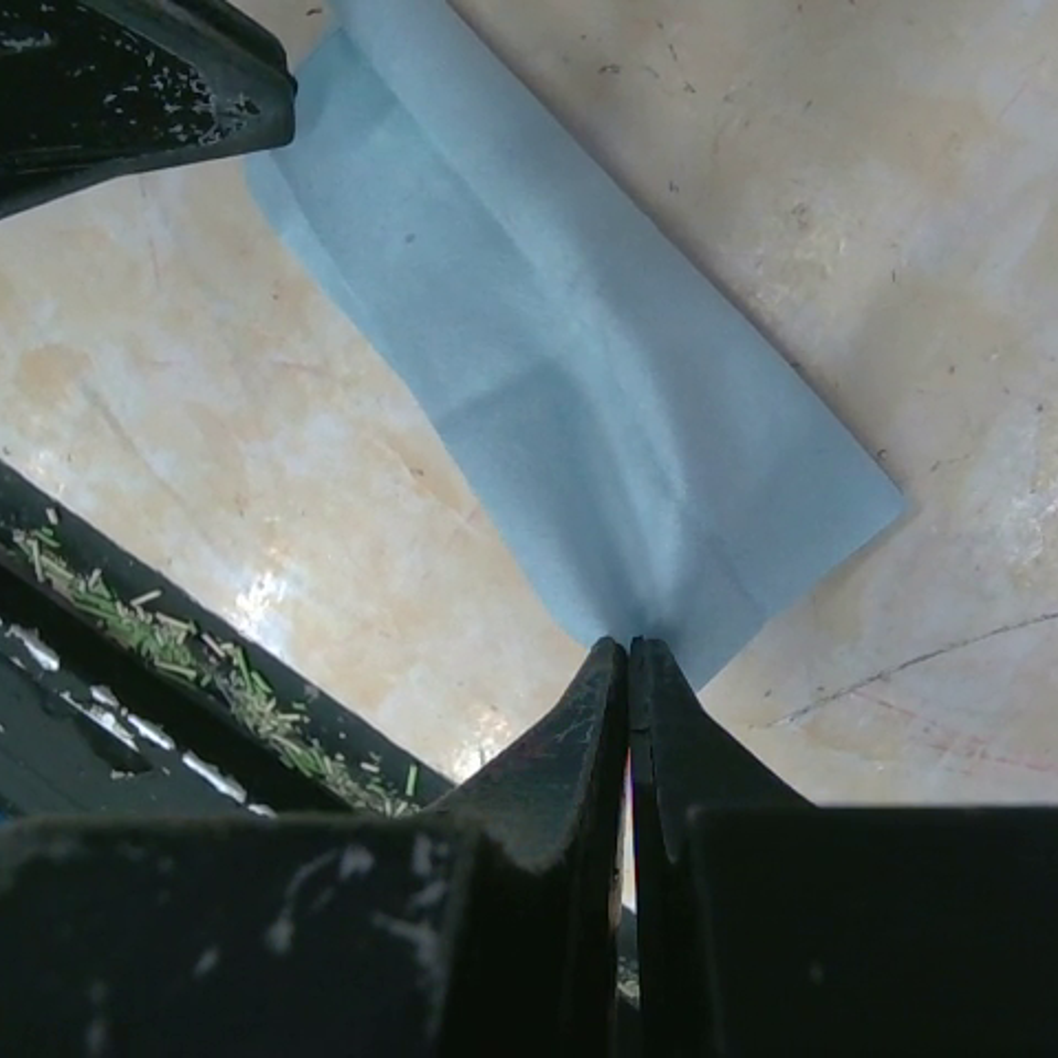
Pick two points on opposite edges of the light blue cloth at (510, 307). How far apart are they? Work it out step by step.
Real span ≈ 13.5 cm
Edges: (302, 68), (776, 611)
Span in pixels = √((776 − 302)² + (611 − 68)²) = 721 px
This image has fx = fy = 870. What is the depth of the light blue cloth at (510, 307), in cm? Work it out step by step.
Distance from the camera = focal length × real span ÷ span in pixels = 870 × 13.5 ÷ 721 = 16.3 cm
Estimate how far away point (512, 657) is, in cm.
19.0
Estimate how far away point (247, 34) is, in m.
0.131
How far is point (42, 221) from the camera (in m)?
0.188
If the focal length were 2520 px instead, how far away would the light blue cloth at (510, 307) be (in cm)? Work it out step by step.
Distance from the camera = focal length × real span ÷ span in pixels = 2520 × 13.5 ÷ 721 = 47.2 cm
